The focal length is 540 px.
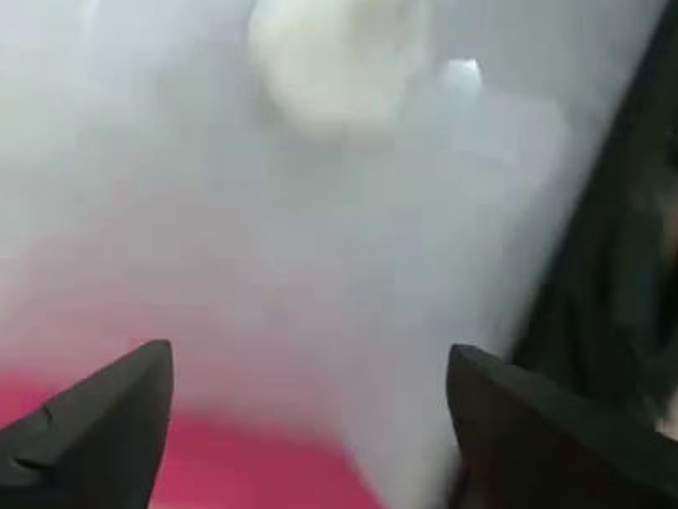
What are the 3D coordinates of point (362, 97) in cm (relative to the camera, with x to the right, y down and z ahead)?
(0.7, -5.4, 19.4)

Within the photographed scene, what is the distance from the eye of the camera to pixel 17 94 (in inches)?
6.53

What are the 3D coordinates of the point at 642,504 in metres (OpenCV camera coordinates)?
(0.033, 0.027, 0.064)

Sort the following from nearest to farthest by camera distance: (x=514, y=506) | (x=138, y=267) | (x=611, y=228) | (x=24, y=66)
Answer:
(x=514, y=506)
(x=24, y=66)
(x=138, y=267)
(x=611, y=228)

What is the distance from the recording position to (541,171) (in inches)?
8.60

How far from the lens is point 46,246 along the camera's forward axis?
0.597 feet

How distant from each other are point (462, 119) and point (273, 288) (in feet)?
0.303

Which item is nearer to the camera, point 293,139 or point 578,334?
point 293,139

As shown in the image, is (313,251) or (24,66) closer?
(24,66)

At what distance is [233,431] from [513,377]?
0.516 feet

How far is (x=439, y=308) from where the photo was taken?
22.7 centimetres

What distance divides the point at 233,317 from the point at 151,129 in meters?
0.076

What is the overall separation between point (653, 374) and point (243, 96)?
0.184m

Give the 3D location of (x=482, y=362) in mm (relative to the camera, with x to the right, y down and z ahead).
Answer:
(25, 19, 100)

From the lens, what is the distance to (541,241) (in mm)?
228

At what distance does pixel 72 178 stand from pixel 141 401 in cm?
12.5

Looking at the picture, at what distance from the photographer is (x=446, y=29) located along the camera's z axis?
0.194 m

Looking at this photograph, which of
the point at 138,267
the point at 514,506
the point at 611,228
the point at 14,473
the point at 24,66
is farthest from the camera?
the point at 611,228

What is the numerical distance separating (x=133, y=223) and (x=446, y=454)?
169 millimetres

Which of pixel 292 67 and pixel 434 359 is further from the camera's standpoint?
pixel 434 359

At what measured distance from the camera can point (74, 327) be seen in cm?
19.3

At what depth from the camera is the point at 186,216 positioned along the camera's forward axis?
191 mm

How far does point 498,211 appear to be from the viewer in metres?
0.219
